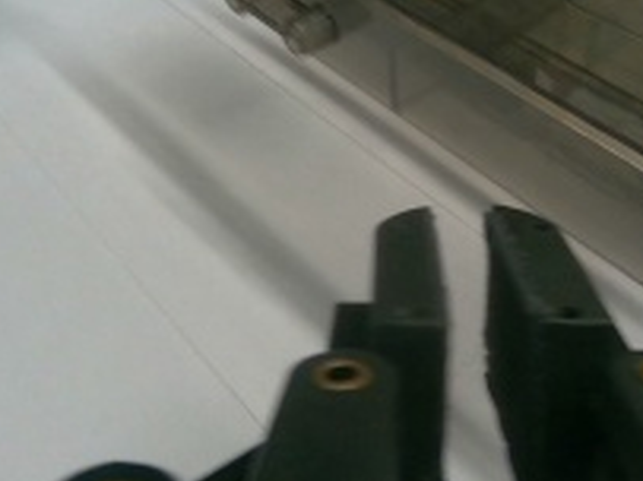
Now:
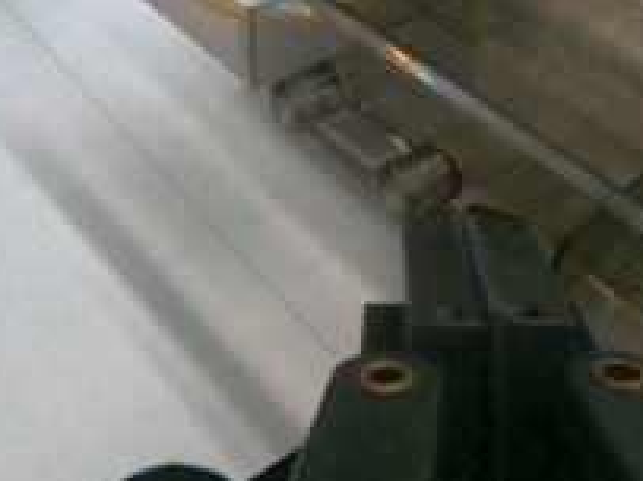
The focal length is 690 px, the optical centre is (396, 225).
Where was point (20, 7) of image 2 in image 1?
out of view
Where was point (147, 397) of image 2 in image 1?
[251, 191]
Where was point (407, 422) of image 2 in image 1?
on the gripper
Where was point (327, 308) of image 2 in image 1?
[374, 134]
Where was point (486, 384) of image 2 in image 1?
on the gripper
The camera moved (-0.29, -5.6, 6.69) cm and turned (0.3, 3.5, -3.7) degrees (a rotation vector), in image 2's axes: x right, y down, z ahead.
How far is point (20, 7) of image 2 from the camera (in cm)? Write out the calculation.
In image 1: out of view, so can't triangulate
Depth by eye ≈ 27.0 cm
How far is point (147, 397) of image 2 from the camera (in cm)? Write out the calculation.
In image 1: (251, 191)
Lens distortion: small
Without the rotation = (251, 191) rotated by (-0.3, -3.5, 3.7) degrees = (209, 183)
Disparity in y = 183 − 397 = -214 px
Pixels from centre = 183 − 225 = -42 px
Depth = (focal length × move down − pixels from centre × move ahead) ÷ disparity = (690 × (-5.6) − (-42) × 6.69) ÷ (-214) = (-3864 − (-280.98)) ÷ (-214) = -3583.02 ÷ (-214) = 16.7 cm
